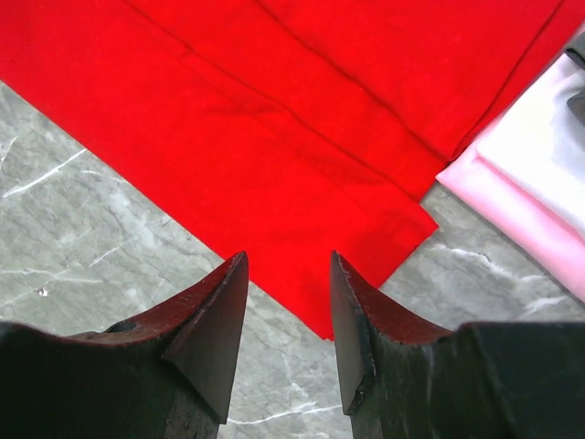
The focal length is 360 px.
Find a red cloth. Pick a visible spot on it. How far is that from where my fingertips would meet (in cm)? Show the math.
Where the fingertips would meet: at (286, 262), depth ≈ 14.9 cm
Red cloth: at (218, 155), depth ≈ 23.6 cm
Ahead = object depth − fingertip depth = 23.6 − 14.9 = 8.7 cm
Right of the fingertips ≈ -4.8 cm
Down from the fingertips ≈ -6.0 cm
Total distance = √(ahead² + right² + down²) = √(8.7² + (-4.8)² + (-6.0)²) = 11.6 cm
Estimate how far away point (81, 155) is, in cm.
26.3
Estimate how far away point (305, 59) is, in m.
0.22
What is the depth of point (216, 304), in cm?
9.6
